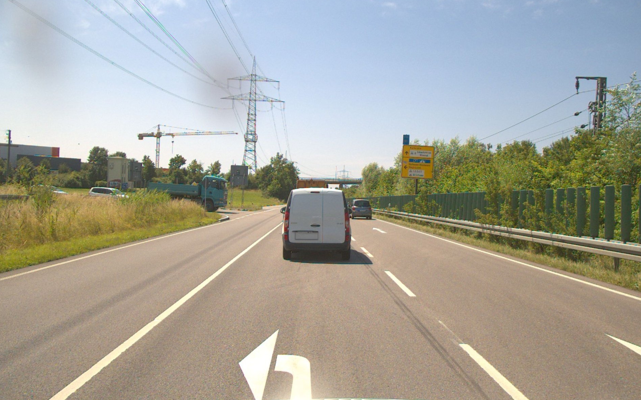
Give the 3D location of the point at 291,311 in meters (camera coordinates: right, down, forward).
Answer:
(-0.40, 1.46, 7.51)

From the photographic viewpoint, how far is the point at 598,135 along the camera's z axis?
20005 millimetres

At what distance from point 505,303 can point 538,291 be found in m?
1.56

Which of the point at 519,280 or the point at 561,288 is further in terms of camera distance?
the point at 519,280

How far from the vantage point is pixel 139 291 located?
905 cm

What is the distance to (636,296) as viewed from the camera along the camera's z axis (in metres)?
9.07

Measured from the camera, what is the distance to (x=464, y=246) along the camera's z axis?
19.1 metres

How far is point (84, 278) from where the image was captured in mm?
10530

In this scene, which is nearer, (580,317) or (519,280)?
(580,317)

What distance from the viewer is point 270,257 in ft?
47.2

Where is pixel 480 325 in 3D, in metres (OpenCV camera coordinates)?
(1.97, 1.48, 6.72)

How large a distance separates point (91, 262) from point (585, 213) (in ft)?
40.5

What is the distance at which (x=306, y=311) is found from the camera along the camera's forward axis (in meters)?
7.57

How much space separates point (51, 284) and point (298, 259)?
19.4ft

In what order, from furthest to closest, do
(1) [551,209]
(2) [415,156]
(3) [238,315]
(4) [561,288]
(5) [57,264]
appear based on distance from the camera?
(2) [415,156] → (1) [551,209] → (5) [57,264] → (4) [561,288] → (3) [238,315]

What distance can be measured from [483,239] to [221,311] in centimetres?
1605

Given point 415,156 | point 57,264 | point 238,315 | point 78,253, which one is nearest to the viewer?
point 238,315

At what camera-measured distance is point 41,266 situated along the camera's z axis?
12.3 meters

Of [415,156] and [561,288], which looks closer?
[561,288]

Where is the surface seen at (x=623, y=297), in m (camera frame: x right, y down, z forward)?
(4.98, 1.53, 9.00)

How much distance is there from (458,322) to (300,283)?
3.79 m

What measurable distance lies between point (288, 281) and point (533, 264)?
6.76 meters

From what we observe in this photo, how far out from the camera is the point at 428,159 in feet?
142
